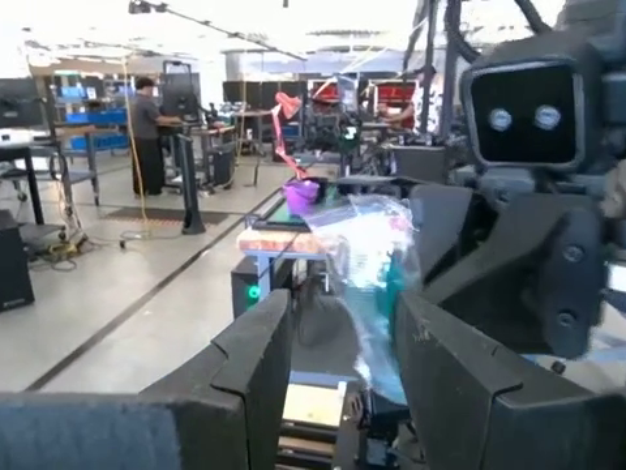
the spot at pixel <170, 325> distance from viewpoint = 271 cm
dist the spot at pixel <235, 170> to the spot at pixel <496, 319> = 677 cm
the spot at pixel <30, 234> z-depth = 378 cm
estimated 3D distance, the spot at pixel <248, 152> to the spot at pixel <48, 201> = 290 cm
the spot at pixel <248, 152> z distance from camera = 653 cm
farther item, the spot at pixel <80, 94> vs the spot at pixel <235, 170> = the spot at pixel <235, 170>
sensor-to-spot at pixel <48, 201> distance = 450 cm
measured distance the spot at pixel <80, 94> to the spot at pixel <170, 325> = 412 cm
